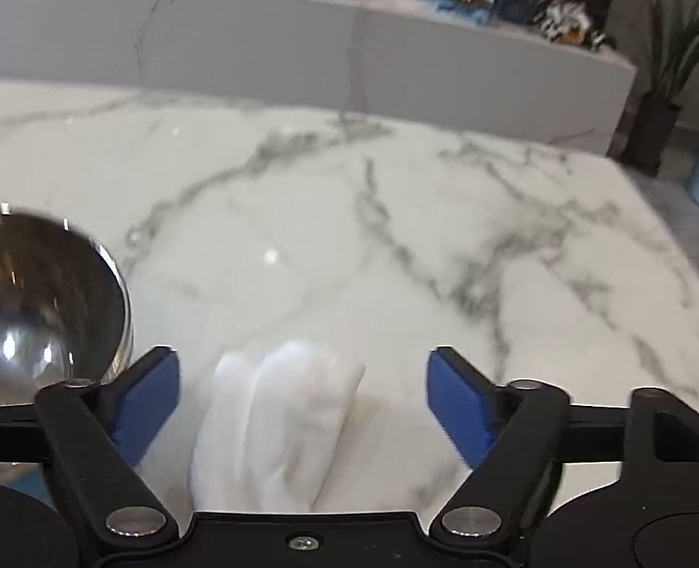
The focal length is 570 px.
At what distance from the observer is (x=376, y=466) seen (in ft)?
0.761

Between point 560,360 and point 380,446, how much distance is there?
12.1 centimetres

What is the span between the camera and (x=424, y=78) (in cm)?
134.4

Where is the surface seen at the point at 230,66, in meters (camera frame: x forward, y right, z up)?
(1.308, -0.288, 0.529)

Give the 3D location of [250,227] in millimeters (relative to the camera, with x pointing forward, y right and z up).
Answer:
(341, -60, 34)

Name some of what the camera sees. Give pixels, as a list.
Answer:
- crumpled white cloth (279, 424)

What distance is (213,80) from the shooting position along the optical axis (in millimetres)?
1328

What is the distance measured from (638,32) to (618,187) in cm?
134.3

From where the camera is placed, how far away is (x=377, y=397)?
26.2cm

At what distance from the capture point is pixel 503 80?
1.346 m

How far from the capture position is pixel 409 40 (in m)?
1.284

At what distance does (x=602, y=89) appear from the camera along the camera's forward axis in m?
1.356

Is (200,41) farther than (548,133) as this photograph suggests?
No

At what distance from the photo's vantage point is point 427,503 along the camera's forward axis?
0.222m

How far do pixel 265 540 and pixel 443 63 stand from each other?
4.606 ft

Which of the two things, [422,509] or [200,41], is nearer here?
[422,509]

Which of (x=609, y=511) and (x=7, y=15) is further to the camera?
(x=7, y=15)

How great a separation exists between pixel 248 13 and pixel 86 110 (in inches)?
37.32
